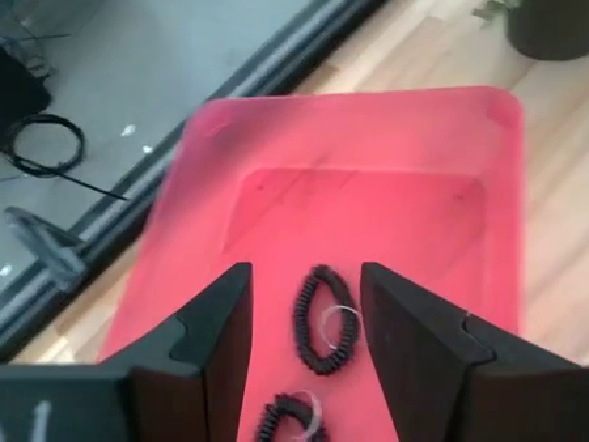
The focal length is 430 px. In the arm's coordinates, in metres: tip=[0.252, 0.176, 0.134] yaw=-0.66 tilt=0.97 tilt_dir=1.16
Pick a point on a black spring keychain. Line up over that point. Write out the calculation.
Black spring keychain: pixel (326, 364)
Where the gripper would land: (383, 387)
Offset right in the image ≈ -0.029 m
Offset up in the image ≈ 0.013 m
Image right, in the arm's axes = (cos(yaw), sin(yaw)) = (cos(-0.66), sin(-0.66)) = (0.790, -0.613)
Image up, in the arm's axes = (-sin(yaw), cos(yaw)) = (0.613, 0.790)
Move = offset right × image right + offset up × image up = -0.029 × (0.790, -0.613) + 0.013 × (0.613, 0.790) = (-0.015, 0.028) m
Target = tip + move = (0.252, 0.176) + (-0.015, 0.028) = (0.237, 0.204) m
Distance to move = √((-0.015)² + 0.028²) = 0.032 m
Lined up already (within 0.02 m)? 0.032 ≥ 0.02, so no
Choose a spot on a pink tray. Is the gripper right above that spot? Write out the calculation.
Pink tray: pixel (338, 181)
Where the gripper would land: (383, 387)
Offset right in the image ≈ -0.011 m
Offset up in the image ≈ 0.133 m
Image right, in the arm's axes = (cos(yaw), sin(yaw)) = (cos(-0.66), sin(-0.66)) = (0.790, -0.613)
Image up, in the arm's axes = (-sin(yaw), cos(yaw)) = (0.613, 0.790)
Move = offset right × image right + offset up × image up = -0.011 × (0.790, -0.613) + 0.133 × (0.613, 0.790) = (0.073, 0.112) m
Target = tip + move = (0.252, 0.176) + (0.073, 0.112) = (0.325, 0.288) m
Distance to move = √(0.073² + 0.112²) = 0.134 m
Lined up (within 0.02 m)? 0.134 ≥ 0.02, so no
